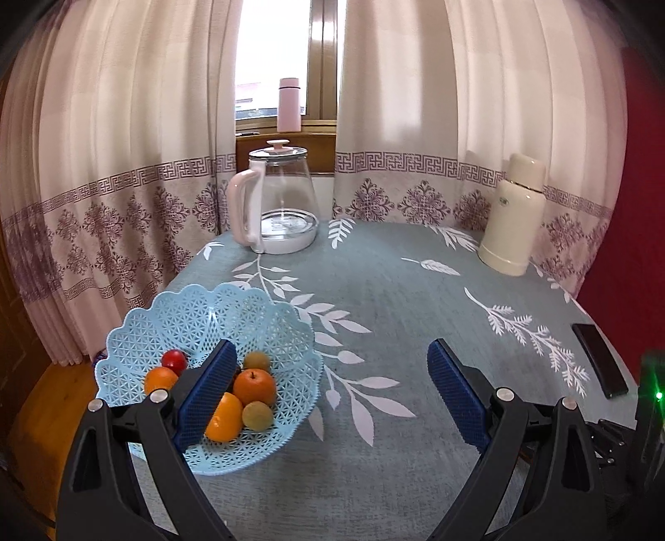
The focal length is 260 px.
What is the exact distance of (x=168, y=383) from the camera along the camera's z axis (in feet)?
0.59

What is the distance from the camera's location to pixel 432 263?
453mm

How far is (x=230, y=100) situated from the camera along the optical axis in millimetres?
514

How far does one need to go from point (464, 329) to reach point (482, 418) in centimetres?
28.0

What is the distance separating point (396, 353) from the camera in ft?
0.90

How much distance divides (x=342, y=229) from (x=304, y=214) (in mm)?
93

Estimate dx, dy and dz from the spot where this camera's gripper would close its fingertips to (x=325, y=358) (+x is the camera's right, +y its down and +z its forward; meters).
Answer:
(-0.005, 0.058, 0.138)

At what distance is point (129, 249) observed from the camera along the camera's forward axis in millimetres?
623

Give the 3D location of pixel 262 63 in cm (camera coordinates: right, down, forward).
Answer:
(-22.0, -68.1, 60.3)

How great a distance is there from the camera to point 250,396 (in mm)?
192

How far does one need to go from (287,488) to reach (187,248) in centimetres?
67.5

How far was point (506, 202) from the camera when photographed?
0.40m

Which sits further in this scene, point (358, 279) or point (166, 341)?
point (358, 279)

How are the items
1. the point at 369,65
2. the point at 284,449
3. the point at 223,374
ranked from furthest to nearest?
the point at 369,65 > the point at 284,449 > the point at 223,374

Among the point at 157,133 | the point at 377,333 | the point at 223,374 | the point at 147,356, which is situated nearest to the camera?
the point at 223,374

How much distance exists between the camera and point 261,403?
0.18m

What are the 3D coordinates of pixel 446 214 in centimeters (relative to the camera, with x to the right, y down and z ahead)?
(31.5, -16.0, 63.3)

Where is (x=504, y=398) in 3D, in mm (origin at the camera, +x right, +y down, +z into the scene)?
(58, 41, 63)

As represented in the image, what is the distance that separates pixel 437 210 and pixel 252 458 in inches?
26.61

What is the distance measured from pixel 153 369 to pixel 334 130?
66.4cm

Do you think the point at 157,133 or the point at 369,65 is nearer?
the point at 369,65

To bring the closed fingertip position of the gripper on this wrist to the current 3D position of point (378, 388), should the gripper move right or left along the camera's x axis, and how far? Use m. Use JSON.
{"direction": "right", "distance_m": 0.048}

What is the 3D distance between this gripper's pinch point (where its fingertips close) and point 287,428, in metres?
0.09

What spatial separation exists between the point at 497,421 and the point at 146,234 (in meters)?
0.81

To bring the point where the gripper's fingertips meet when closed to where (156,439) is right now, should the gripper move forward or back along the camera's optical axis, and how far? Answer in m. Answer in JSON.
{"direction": "back", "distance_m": 0.084}

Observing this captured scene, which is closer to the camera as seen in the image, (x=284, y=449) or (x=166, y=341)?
(x=284, y=449)

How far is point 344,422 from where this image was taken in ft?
0.66
